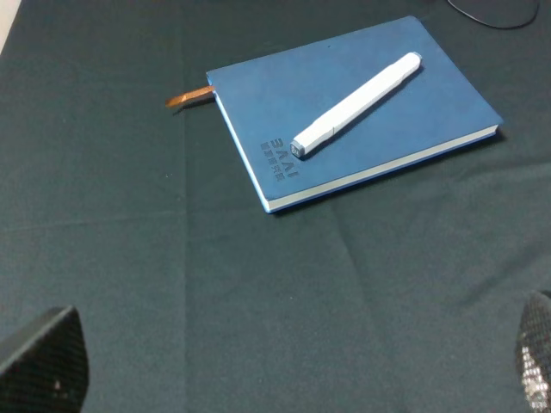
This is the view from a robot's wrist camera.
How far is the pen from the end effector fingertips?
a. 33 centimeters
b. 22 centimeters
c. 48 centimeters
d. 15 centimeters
a
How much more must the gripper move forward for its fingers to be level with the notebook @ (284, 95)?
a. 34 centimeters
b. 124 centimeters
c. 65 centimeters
a
